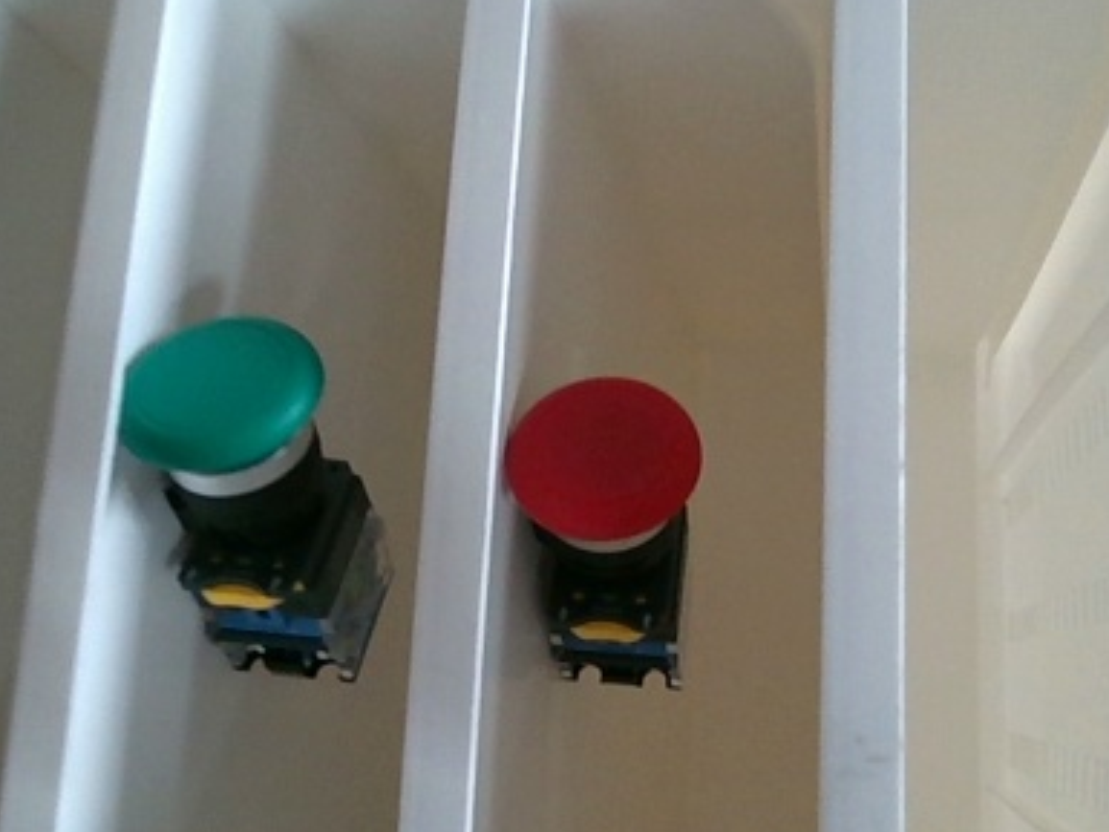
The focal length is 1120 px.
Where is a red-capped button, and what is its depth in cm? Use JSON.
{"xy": [606, 459], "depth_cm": 21.5}
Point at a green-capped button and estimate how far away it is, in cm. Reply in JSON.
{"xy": [223, 395], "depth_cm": 20.3}
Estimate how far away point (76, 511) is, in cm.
19.3
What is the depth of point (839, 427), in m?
0.176
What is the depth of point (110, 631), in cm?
19.7
